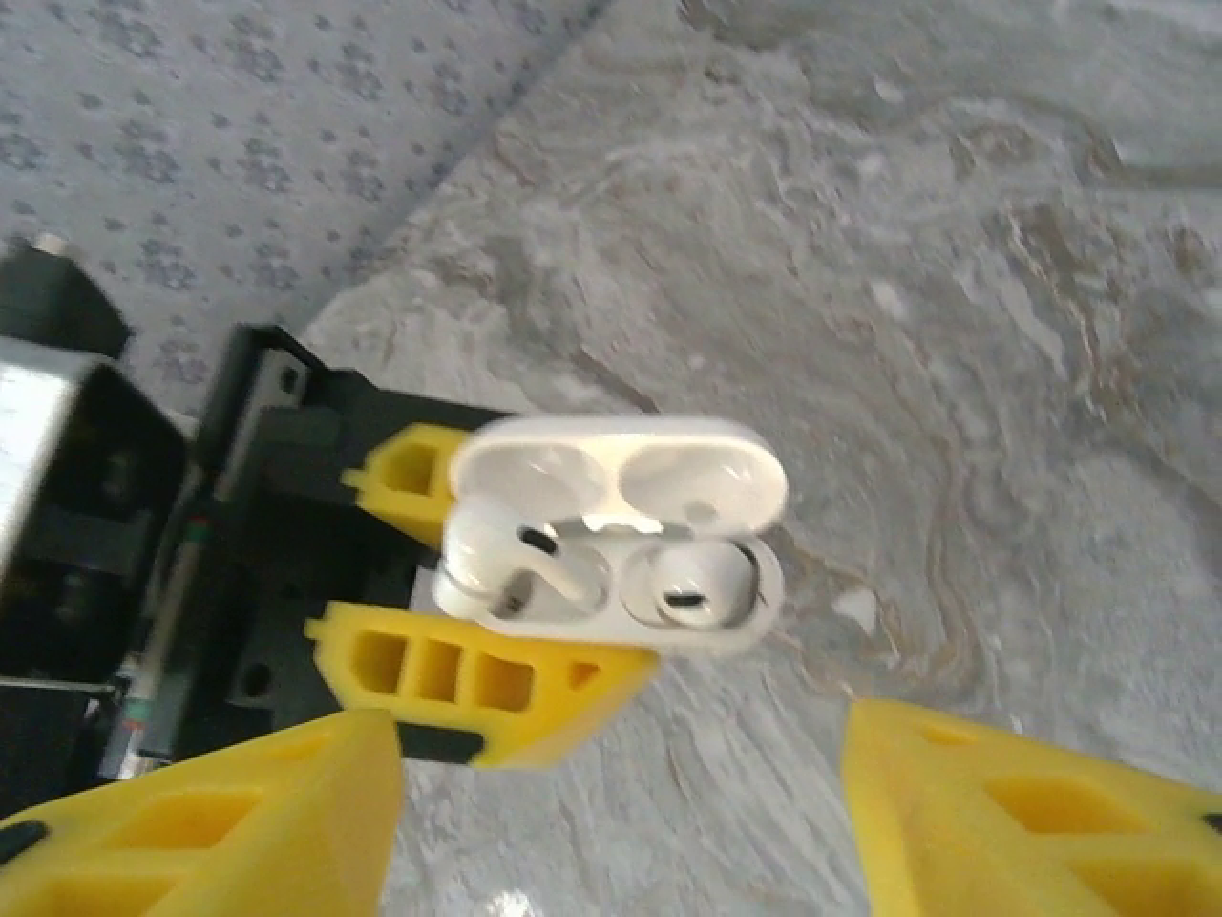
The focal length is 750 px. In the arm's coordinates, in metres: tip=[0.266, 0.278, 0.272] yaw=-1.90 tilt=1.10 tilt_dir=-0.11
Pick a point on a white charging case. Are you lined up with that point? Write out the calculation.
White charging case: at (611, 533)
Where the gripper would land, going straight down: (880, 892)
Gap right in the image ≈ -0.011 m
Gap up in the image ≈ 0.044 m
Image right, in the arm's axes = (cos(yaw), sin(yaw)) = (cos(-1.90), sin(-1.90)) = (-0.323, -0.946)
Image up, in the arm's axes = (-sin(yaw), cos(yaw)) = (0.946, -0.323)
Move = gap right × image right + gap up × image up = -0.011 × (-0.323, -0.946) + 0.044 × (0.946, -0.323) = (0.045, -0.004) m
Goal = tip + move = (0.266, 0.278) + (0.045, -0.004) = (0.311, 0.274) m
Length of the move = √(0.045² + (-0.004)²) = 0.045 m
Lined up (within 0.02 m)? 0.045 ≥ 0.02, so no
